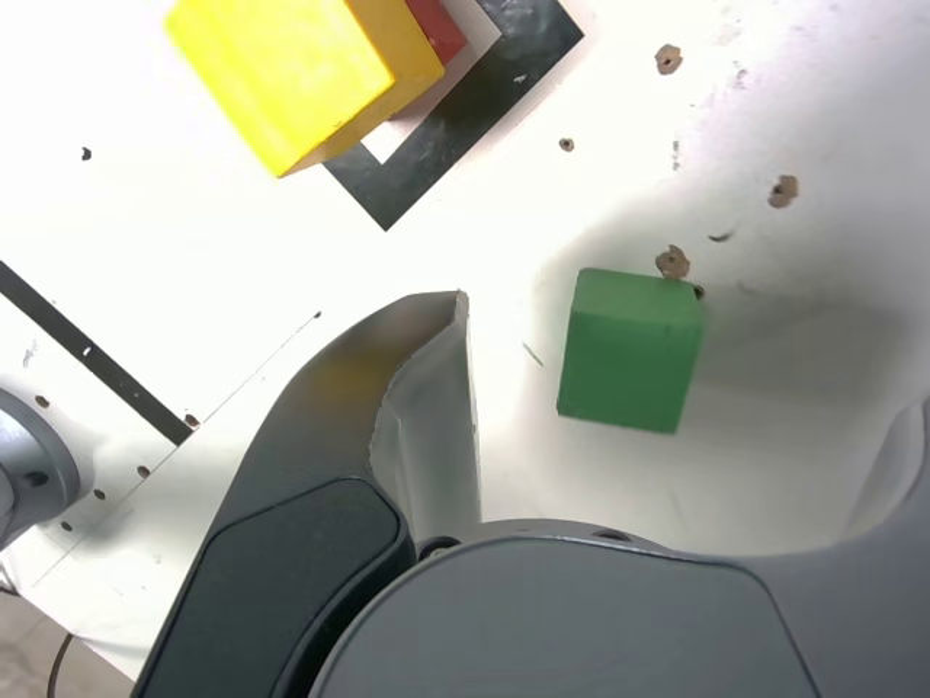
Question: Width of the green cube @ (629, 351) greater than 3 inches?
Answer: no

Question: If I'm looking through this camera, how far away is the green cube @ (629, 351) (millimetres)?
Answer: 177 millimetres or so.

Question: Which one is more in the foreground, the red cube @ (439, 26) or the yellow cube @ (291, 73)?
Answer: The yellow cube is nearer.

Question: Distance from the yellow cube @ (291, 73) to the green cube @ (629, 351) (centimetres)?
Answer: They're about 12.1 centimetres apart.

